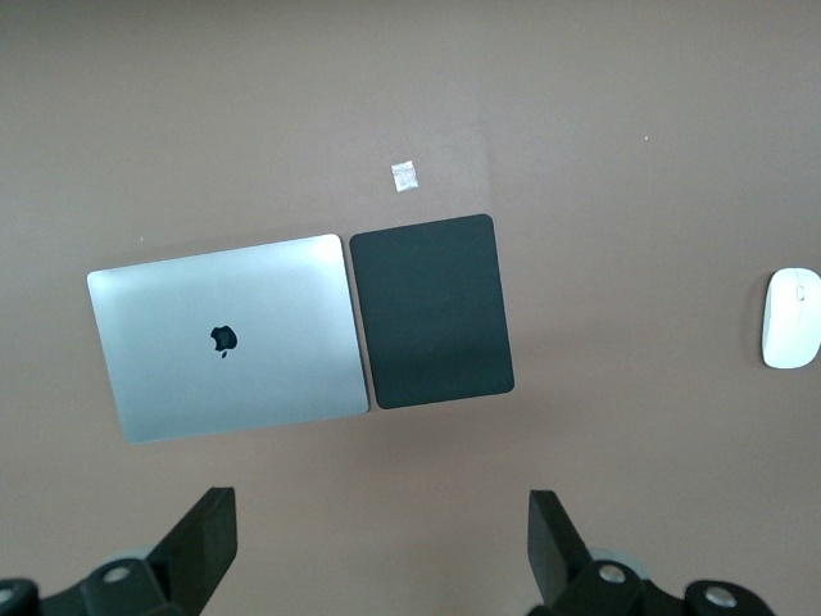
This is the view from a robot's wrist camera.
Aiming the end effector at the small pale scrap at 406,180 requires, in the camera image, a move up.
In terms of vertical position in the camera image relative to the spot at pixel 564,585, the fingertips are further up.
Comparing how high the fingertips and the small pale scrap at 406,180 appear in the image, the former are lower.
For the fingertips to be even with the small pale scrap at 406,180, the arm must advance 15.8 inches.
